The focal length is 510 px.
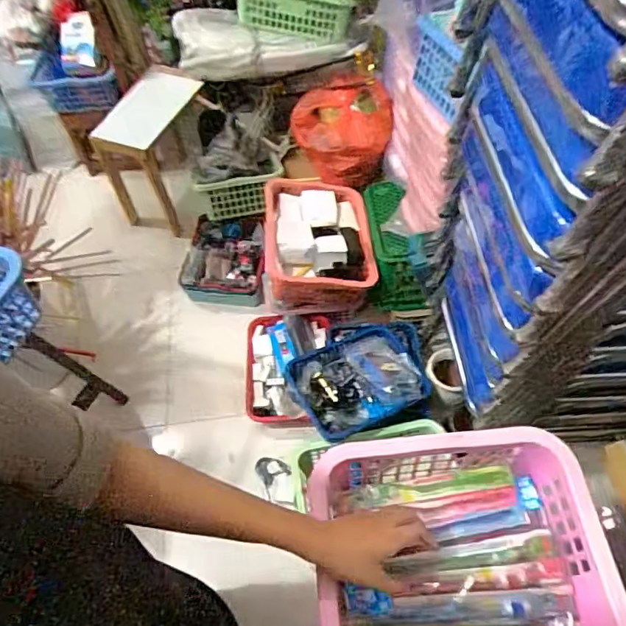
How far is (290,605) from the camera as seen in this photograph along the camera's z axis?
4.299 ft

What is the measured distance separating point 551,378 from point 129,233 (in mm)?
1721

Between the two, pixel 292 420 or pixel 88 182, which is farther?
pixel 88 182

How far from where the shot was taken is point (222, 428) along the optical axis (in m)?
1.55

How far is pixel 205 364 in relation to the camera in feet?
5.44

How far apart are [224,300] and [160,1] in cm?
142.7

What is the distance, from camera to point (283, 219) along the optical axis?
155.0cm

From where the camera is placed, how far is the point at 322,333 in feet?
5.37

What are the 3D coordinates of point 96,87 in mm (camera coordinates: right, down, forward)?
(-763, -794, 1791)

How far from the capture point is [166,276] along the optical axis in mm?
1928

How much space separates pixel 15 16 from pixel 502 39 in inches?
72.70

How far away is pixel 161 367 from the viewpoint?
1.65 metres

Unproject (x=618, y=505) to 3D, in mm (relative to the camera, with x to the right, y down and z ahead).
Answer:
(643, 406, 1072)

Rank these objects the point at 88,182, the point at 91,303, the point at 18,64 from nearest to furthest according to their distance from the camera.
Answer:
the point at 91,303, the point at 18,64, the point at 88,182

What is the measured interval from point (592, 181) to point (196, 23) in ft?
5.41

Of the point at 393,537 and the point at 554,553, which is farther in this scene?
the point at 554,553

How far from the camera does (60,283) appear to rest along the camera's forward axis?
61.23 inches

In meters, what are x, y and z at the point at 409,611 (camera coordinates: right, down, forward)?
(0.111, 0.346, 0.589)

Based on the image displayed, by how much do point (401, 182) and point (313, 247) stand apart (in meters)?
0.42

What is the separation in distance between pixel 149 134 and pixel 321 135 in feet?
1.92

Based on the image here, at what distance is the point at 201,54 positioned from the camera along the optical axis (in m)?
1.75

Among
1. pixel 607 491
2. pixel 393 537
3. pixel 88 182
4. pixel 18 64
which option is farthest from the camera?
pixel 88 182

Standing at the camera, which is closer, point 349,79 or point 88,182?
point 349,79
